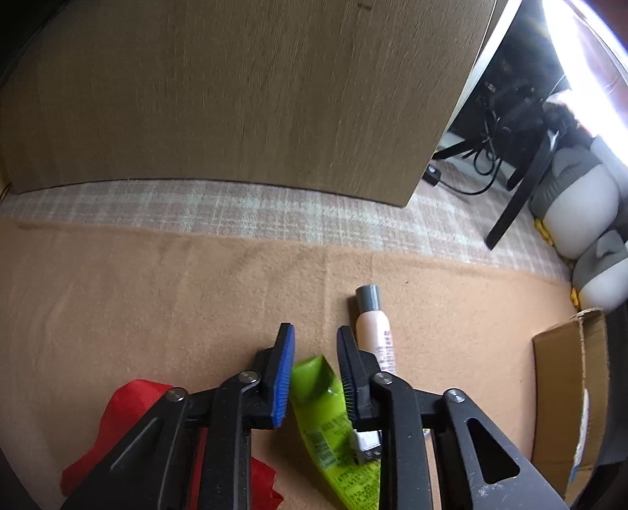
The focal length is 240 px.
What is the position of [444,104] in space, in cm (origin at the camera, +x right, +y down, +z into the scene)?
(9.1, -11.5, 12.3)

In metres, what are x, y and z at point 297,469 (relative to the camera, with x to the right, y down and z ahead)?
(-0.010, 0.115, 0.103)

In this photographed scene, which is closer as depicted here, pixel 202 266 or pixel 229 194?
pixel 202 266

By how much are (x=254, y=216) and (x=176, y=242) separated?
0.196ft

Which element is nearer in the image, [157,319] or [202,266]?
[157,319]

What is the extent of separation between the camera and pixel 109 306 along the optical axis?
11.8cm

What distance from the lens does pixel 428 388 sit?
0.447 ft

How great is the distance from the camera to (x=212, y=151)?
157 millimetres

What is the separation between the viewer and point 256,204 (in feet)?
0.58

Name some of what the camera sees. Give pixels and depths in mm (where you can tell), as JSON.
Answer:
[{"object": "green tube", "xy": [334, 424], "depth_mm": 99}, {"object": "beige bottle", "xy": [375, 326], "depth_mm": 132}, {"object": "red cloth", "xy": [124, 410]}]

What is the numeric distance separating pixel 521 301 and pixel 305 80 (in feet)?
0.93

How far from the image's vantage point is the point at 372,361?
0.09 metres

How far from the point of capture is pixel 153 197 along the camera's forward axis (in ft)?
0.53

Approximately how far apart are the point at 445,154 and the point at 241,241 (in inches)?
10.30

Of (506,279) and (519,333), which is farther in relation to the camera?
(506,279)

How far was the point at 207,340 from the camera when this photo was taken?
126 millimetres

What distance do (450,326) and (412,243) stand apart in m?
0.07

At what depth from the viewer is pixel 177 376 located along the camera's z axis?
0.371 ft
